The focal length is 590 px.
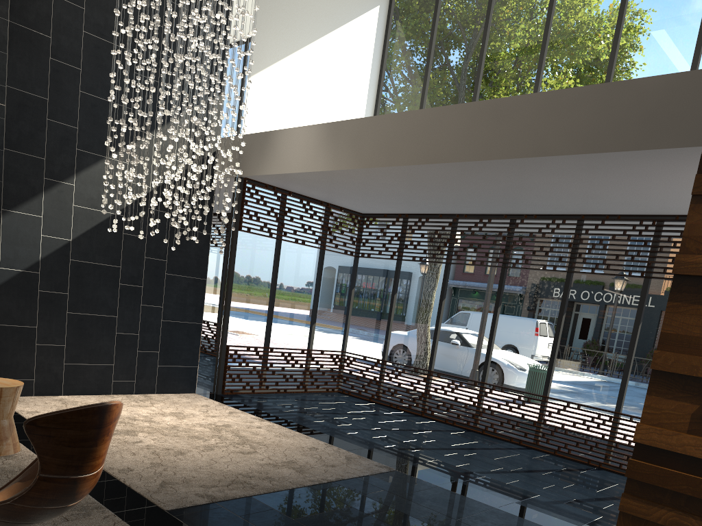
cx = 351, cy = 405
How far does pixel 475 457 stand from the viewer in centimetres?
638

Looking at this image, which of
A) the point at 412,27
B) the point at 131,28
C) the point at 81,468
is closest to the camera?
the point at 81,468

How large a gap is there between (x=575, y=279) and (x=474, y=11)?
12.7 feet

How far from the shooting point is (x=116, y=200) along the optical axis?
5.53 meters

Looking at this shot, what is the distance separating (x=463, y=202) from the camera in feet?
23.1

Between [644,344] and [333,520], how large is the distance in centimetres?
434

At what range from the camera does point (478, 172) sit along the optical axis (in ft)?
18.0

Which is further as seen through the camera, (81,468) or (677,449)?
(81,468)

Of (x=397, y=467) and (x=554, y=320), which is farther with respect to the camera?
(x=554, y=320)

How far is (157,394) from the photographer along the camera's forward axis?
288 inches

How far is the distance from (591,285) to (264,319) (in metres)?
4.23

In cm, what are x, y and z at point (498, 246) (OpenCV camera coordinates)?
(188, -202, 757)

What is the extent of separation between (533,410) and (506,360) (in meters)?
0.72

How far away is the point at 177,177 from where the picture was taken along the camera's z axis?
580cm

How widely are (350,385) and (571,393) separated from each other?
11.5 feet

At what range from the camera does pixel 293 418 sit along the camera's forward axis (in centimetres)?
705

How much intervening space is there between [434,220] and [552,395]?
117 inches

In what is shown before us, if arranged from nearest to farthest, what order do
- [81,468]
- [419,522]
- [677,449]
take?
[677,449]
[81,468]
[419,522]

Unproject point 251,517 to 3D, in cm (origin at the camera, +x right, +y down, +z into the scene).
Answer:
(-64, 73, 384)

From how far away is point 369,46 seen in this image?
853 cm

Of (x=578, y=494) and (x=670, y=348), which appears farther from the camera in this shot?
(x=578, y=494)

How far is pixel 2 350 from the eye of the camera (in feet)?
19.6

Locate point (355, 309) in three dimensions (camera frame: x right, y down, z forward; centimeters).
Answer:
(7, -149, 929)
